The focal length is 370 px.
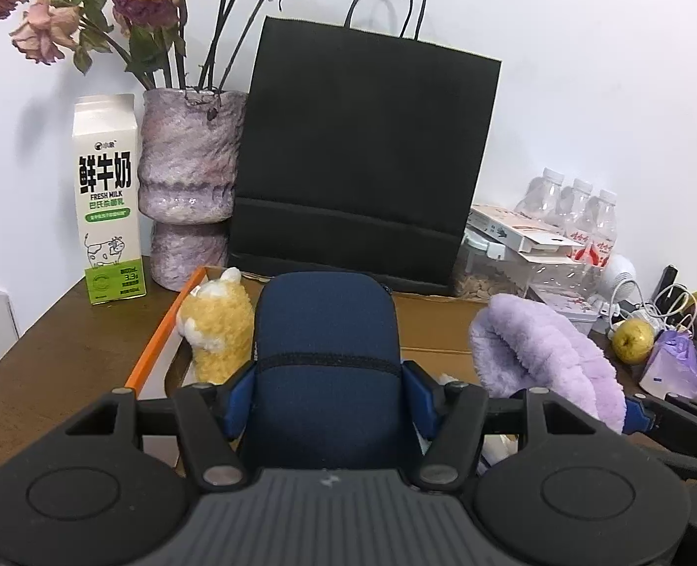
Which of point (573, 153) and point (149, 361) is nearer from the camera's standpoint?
point (149, 361)

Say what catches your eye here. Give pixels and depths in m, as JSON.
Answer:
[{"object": "milk carton", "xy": [106, 195], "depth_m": 0.313}, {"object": "yellow plush toy", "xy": [217, 334], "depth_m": 0.237}, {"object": "open orange cardboard box", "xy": [155, 343], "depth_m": 0.224}, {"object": "navy blue pouch", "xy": [326, 338], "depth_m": 0.145}, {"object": "black paper bag", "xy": [362, 157], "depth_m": 0.359}]

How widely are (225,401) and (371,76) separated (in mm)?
333

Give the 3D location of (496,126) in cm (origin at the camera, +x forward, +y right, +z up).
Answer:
(44.8, 20.7, 21.6)

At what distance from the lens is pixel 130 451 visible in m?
0.06

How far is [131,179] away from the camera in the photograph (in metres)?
0.32

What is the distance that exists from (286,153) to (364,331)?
0.865ft

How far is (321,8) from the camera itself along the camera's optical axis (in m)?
0.37

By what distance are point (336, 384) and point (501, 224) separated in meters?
0.34

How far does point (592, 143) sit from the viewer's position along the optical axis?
45.3 cm

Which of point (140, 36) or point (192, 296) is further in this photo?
point (140, 36)

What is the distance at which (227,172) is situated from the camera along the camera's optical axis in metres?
0.37

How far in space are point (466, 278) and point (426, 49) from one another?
10.42 inches

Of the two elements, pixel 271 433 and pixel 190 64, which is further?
pixel 190 64

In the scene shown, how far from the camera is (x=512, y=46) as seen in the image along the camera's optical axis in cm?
39.3

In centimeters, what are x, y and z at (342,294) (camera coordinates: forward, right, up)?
(16.8, -0.3, -0.5)

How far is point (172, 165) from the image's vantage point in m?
0.33

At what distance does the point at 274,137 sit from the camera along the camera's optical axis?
1.140 ft
